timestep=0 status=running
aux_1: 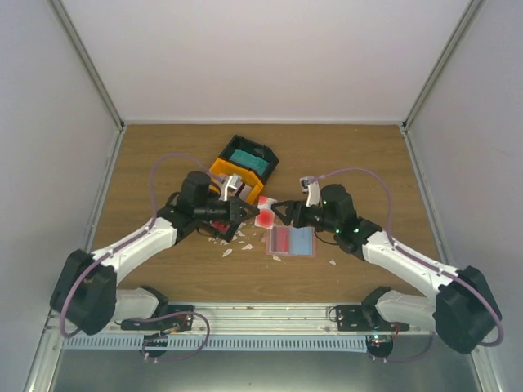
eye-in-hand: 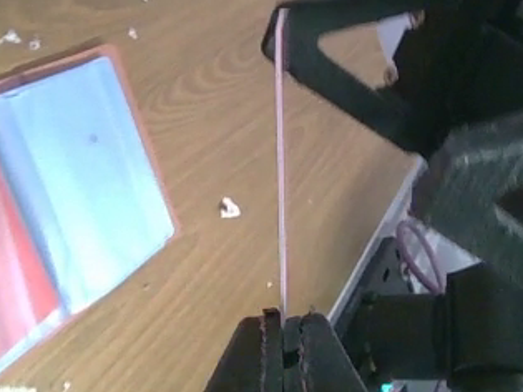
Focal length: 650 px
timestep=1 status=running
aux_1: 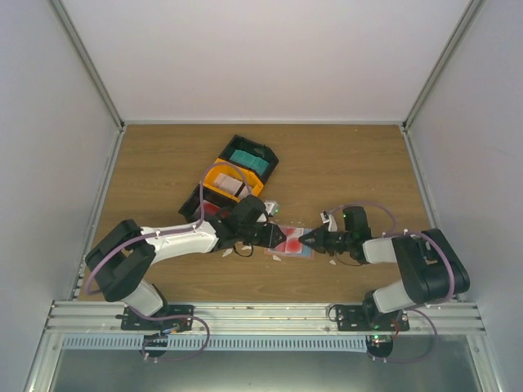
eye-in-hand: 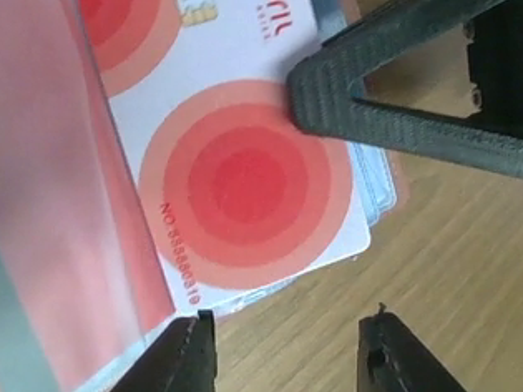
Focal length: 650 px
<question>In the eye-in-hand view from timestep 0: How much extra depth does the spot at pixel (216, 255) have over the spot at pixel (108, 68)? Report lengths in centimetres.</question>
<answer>The spot at pixel (216, 255) is more remote from the camera than the spot at pixel (108, 68) by 7.4cm.</answer>
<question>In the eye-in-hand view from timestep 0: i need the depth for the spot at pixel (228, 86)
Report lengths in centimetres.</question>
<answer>By my estimate, the spot at pixel (228, 86) is 41.1cm from the camera.</answer>
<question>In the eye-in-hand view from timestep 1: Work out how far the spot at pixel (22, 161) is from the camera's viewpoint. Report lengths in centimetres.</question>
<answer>The camera is separated from the spot at pixel (22, 161) by 14.2cm.</answer>
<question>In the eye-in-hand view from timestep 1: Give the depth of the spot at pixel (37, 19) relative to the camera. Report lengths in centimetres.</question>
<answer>Along the camera's viewing axis, the spot at pixel (37, 19) is 14.2cm out.</answer>
